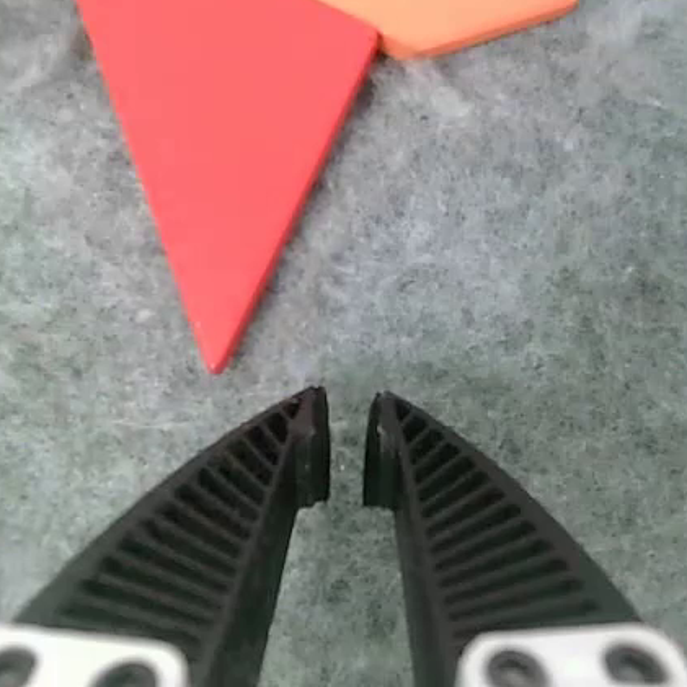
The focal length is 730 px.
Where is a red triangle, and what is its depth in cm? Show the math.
Position in the image: (234, 74)
Endpoints: (132, 156), (363, 74)
Size in pixels = sqrt((363 - 132)^2 + (156 - 74)^2) = 245 px
Actual size: about 4.4 cm
Depth = focal length * actual size / size in pixels = 730 * 4.4 / 245 = 13.1 cm
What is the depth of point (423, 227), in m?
0.143
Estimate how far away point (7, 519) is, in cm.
12.9
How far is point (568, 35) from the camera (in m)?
0.150
